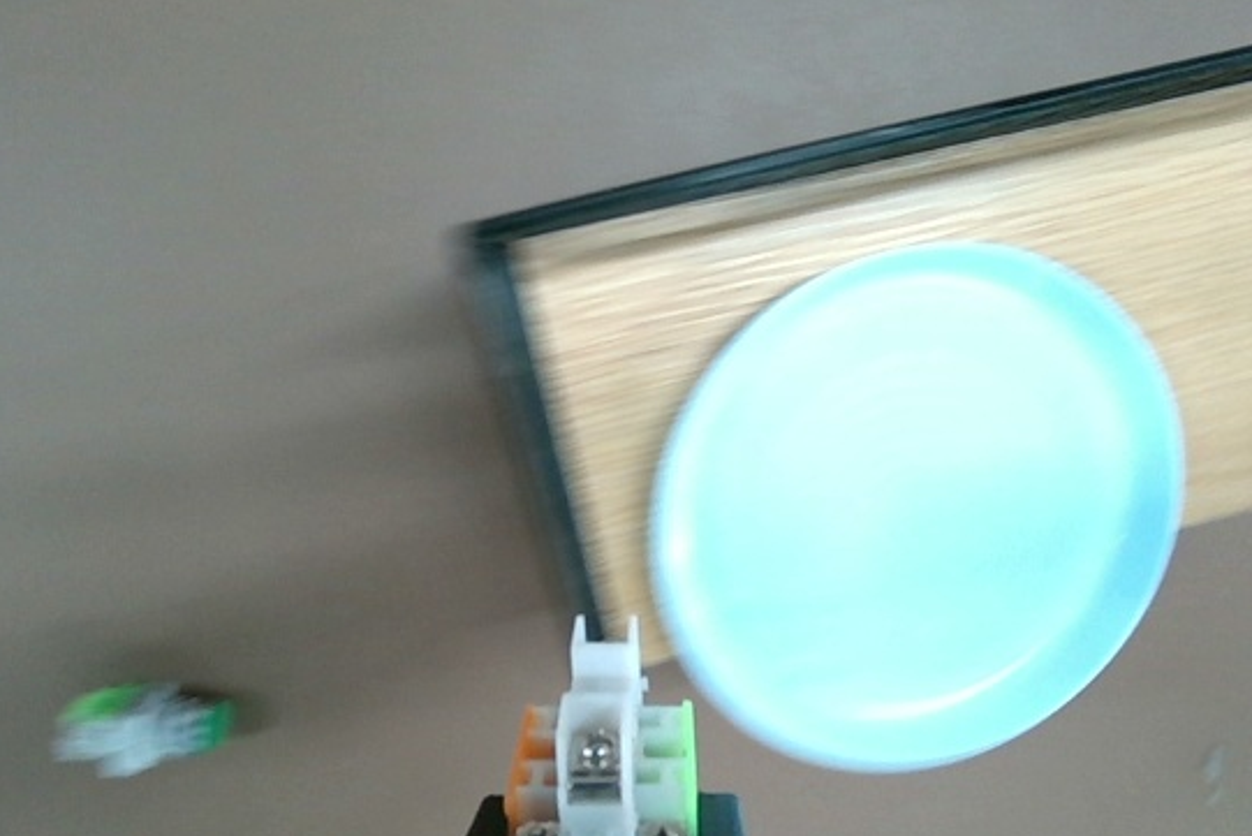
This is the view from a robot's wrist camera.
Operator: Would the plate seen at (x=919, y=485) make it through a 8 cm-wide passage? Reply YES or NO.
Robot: NO.
